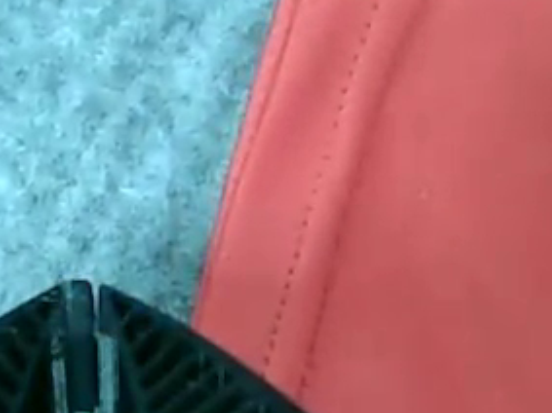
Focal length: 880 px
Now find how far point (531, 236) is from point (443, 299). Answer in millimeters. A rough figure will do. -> 16 mm
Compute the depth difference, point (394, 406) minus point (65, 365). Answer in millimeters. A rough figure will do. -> 30 mm
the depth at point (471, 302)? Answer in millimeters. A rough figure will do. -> 144 mm
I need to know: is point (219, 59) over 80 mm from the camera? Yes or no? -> yes
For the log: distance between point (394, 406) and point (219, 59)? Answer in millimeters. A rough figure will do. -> 60 mm
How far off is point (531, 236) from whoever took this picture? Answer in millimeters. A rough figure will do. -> 145 mm
